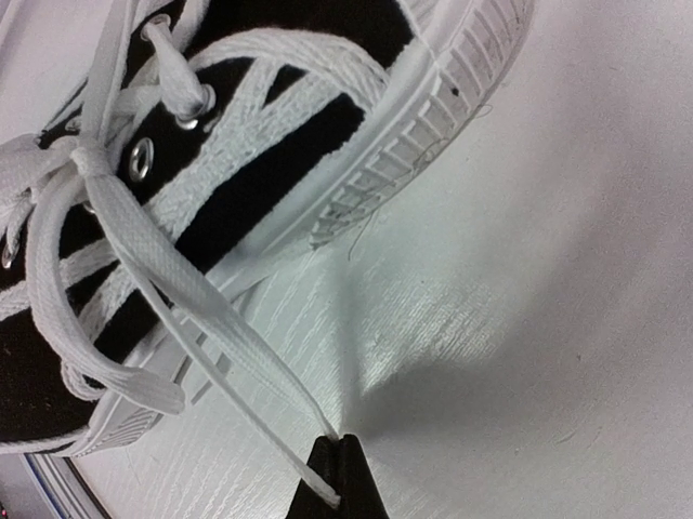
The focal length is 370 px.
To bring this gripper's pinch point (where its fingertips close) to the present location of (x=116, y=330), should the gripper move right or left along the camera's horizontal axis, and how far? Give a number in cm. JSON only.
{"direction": "left", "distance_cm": 4.9}

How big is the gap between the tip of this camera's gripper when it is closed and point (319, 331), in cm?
3.3

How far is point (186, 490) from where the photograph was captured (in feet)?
0.444

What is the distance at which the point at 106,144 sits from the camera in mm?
63

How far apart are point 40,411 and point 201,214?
0.253ft

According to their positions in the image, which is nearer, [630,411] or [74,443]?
[630,411]

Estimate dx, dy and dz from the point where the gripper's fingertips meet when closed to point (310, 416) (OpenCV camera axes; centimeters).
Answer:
(-1.1, -0.4, 1.0)

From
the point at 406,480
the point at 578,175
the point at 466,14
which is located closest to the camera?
the point at 466,14

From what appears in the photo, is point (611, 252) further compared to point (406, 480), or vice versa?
point (406, 480)

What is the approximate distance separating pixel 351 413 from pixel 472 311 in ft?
0.148

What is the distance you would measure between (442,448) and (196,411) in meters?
0.090

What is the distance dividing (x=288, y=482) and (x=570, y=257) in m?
0.111

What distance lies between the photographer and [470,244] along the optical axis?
0.086 metres

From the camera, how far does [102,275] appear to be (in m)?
0.060

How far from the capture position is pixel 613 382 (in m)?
0.072

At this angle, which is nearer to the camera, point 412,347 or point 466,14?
point 466,14

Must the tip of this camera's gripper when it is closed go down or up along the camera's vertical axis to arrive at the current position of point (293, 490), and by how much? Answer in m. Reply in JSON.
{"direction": "down", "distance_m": 0.028}

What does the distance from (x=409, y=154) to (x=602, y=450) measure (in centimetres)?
9.0

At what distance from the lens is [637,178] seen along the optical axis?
68 millimetres

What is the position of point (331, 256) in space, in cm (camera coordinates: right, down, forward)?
(-0.2, -0.1, 10.1)

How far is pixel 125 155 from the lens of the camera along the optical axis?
61 mm

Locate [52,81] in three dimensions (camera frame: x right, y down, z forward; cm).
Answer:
(-19.5, -12.2, 18.2)

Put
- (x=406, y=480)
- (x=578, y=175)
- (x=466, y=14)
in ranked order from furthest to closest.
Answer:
(x=406, y=480) > (x=578, y=175) > (x=466, y=14)

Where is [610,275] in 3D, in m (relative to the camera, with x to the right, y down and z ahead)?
(0.064, 0.004, 0.072)

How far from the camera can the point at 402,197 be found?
0.093 metres

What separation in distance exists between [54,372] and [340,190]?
0.081 m

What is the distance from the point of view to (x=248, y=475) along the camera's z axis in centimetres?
11.9
